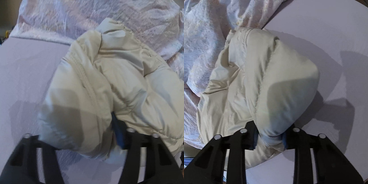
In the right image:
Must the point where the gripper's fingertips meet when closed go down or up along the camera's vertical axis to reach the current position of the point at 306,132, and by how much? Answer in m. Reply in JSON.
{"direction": "down", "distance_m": 0.033}

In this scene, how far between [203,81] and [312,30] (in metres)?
0.346

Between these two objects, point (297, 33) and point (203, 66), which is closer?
point (297, 33)

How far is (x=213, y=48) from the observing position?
0.177 metres

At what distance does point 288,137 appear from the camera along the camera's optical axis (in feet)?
0.242

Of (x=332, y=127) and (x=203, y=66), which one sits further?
(x=203, y=66)

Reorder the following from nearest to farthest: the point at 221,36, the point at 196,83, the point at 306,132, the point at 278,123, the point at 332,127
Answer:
the point at 278,123 → the point at 332,127 → the point at 306,132 → the point at 221,36 → the point at 196,83

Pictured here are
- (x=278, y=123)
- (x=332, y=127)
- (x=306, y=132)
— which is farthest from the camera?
(x=306, y=132)

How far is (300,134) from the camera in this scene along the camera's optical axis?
7.4cm

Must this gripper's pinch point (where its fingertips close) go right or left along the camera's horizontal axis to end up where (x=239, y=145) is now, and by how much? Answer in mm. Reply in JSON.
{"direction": "left", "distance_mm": 20}

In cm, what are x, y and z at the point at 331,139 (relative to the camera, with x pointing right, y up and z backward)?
(9.5, -7.9, -11.1)

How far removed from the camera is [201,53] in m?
0.171

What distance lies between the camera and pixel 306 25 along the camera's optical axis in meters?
0.146

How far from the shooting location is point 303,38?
0.494ft

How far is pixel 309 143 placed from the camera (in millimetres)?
61

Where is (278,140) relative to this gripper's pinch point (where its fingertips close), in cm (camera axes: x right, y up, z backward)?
(1.1, -1.5, 4.4)

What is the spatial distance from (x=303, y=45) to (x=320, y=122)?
5.68 inches

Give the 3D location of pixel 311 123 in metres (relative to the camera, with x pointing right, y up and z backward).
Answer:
(0.061, -0.053, -0.134)

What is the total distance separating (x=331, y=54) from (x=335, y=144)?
0.155 m

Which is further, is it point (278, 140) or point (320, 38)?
point (320, 38)

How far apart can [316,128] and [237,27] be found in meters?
0.307

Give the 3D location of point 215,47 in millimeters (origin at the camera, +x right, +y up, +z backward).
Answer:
(-167, 126, -177)

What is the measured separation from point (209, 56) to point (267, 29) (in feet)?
0.611

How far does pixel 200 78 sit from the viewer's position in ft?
0.681

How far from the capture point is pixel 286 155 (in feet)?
0.486

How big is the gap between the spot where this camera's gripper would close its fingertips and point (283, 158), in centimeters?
11.3

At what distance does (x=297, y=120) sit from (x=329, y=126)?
5.9cm
